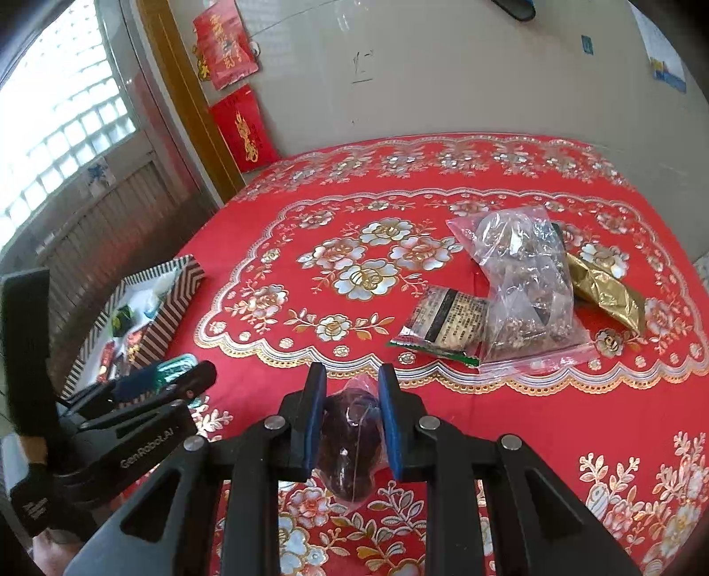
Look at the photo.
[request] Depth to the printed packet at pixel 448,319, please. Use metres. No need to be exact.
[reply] 0.18 metres.
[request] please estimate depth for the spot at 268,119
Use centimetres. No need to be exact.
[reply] About 60 centimetres from the camera.
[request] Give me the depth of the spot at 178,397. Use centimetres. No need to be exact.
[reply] 13 centimetres, roughly.
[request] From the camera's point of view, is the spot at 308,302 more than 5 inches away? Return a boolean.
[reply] True
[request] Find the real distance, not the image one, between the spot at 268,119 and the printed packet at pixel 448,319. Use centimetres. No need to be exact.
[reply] Close to 72 centimetres.
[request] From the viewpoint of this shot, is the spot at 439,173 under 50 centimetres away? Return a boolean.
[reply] True
